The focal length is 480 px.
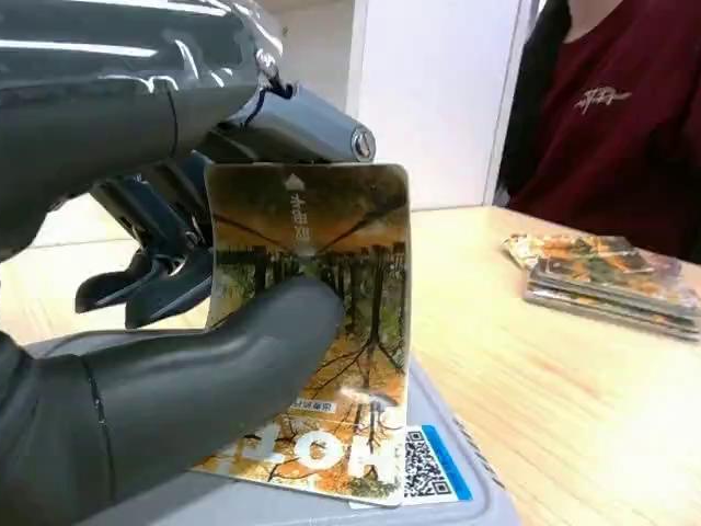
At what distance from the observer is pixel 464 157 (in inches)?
18.50

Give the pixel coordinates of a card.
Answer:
(372, 329)

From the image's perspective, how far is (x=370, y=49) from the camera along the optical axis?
1.222ft

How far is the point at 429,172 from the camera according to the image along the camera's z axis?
1.468 ft

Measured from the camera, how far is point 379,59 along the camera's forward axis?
37.9 cm

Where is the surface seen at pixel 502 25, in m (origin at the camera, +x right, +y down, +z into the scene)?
(0.141, -0.222, 0.452)

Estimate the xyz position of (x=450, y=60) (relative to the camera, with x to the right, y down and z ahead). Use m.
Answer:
(0.088, -0.179, 0.426)

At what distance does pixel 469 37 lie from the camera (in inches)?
17.01

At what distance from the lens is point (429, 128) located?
17.07 inches

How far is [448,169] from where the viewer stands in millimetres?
462

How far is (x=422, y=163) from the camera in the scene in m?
0.439
